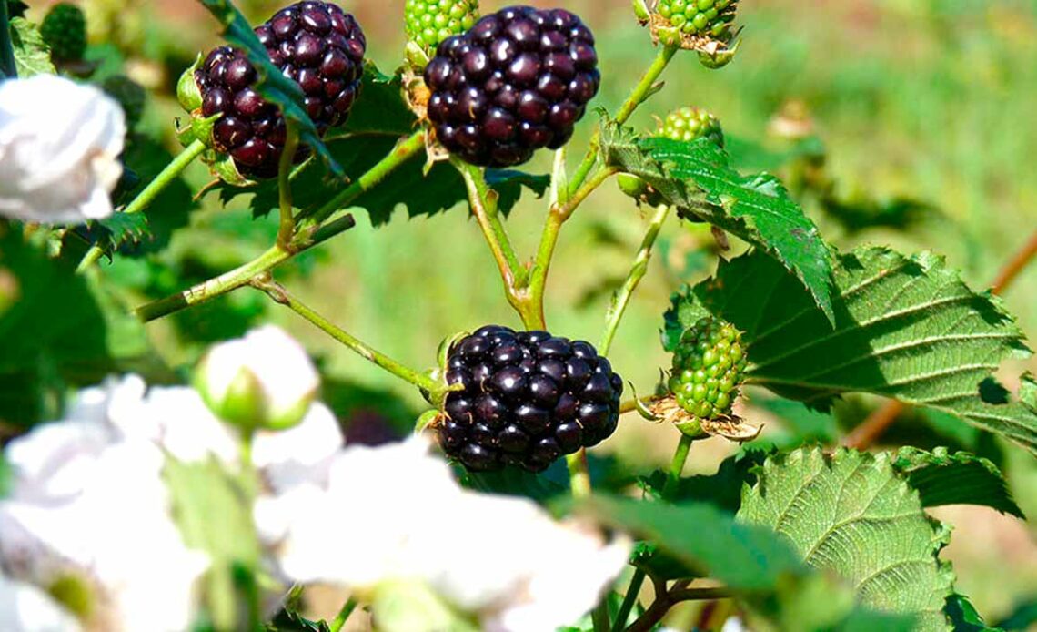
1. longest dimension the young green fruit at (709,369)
Probably 16mm.
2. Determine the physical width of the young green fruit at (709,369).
11mm or so.
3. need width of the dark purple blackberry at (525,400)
The dark purple blackberry at (525,400): about 21mm.
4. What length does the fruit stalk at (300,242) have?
It comes to about 49mm.
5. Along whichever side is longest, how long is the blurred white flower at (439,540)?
About 38mm.
